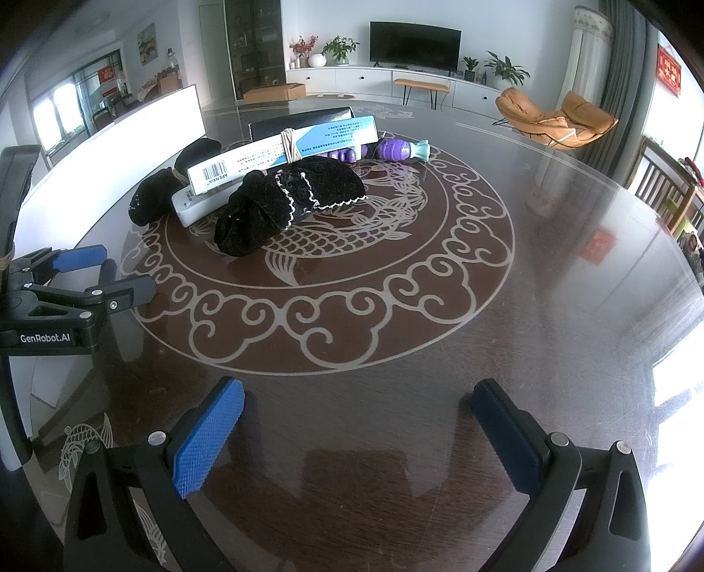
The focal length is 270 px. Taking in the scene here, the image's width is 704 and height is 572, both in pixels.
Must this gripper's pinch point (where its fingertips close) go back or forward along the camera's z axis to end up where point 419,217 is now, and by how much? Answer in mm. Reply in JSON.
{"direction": "forward", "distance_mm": 46}

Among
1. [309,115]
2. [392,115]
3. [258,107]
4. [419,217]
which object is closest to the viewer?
[419,217]

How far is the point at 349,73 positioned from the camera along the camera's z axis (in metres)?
1.870

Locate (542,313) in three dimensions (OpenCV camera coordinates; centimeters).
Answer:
(10.7, 0.6, 12.8)

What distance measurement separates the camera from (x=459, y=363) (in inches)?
4.47

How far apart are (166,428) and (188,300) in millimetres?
73

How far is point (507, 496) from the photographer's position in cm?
7.6

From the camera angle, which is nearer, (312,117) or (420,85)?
(312,117)

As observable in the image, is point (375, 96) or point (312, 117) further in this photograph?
point (375, 96)

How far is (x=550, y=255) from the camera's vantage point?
0.157m

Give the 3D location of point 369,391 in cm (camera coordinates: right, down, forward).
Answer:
(0.6, 3.7, 10.7)

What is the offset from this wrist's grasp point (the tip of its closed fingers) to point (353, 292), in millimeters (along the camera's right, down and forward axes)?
(-2, -41, 7)

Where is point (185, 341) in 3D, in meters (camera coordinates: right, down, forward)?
(-0.088, 0.020, 0.119)

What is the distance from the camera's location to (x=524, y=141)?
321 millimetres

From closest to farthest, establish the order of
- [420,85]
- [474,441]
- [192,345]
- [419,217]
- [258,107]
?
[474,441]
[192,345]
[419,217]
[258,107]
[420,85]

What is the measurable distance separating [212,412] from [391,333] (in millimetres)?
82

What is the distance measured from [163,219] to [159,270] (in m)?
0.073

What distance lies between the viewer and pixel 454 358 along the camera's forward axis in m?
0.115

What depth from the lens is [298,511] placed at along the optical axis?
0.077 m

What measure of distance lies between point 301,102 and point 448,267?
489mm

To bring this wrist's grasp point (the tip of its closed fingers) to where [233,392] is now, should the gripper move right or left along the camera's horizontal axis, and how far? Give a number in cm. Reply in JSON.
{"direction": "left", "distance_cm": 4.8}

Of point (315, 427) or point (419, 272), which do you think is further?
point (419, 272)

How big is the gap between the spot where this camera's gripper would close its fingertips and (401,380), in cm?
2.7

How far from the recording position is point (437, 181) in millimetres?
207

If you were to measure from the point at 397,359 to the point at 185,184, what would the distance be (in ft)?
0.762

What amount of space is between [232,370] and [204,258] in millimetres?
84

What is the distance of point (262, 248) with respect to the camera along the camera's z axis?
157 millimetres
